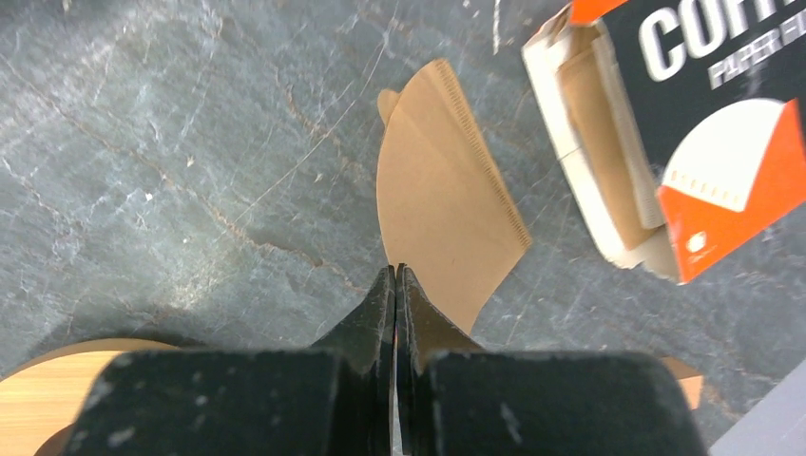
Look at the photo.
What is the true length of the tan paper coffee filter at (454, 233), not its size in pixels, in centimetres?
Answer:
12.9
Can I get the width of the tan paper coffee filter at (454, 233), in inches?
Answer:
2.8
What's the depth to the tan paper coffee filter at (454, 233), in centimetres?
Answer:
22.3
